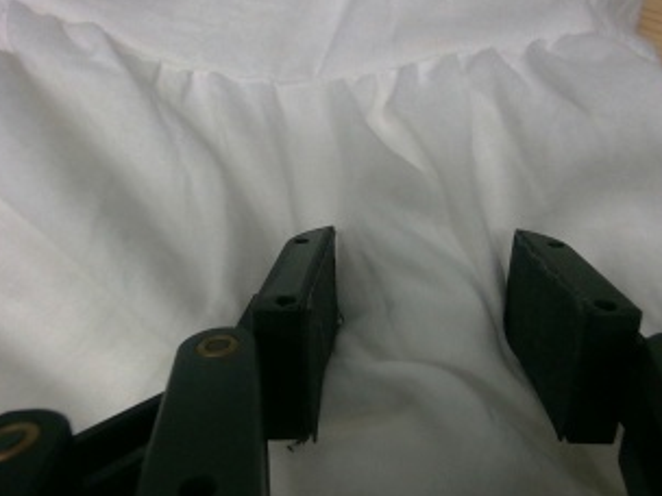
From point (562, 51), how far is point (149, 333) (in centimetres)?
13.8

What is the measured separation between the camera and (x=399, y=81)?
0.141 meters

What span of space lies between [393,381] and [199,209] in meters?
0.065

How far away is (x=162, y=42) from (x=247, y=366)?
0.140 metres

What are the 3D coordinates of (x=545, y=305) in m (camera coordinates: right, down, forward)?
(0.038, 0.010, 0.080)

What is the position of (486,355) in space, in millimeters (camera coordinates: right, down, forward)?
(32, 22, 93)

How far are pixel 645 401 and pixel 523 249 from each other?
35 millimetres

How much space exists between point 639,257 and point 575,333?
0.141ft

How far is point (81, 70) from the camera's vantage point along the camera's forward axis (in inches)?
6.13

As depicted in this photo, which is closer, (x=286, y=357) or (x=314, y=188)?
(x=286, y=357)

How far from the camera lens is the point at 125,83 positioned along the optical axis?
5.97 inches

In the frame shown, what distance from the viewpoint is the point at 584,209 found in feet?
0.352

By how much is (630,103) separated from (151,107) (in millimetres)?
135

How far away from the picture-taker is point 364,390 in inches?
3.73

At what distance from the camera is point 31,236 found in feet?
0.413

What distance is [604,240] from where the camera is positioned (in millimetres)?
103

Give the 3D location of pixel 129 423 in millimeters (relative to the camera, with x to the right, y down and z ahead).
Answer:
(-27, 24, 68)

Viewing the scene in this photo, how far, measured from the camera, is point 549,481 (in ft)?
0.269

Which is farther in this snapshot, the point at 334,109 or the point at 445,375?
the point at 334,109

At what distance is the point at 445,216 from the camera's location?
0.115 meters

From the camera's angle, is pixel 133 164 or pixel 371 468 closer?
pixel 371 468
